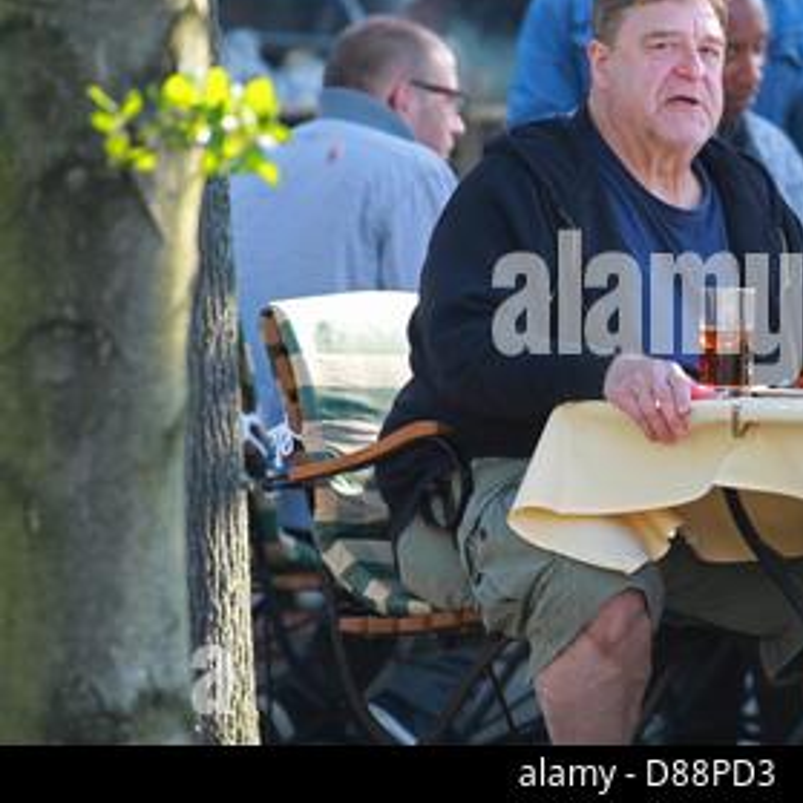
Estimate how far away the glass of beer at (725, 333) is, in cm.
1053.1
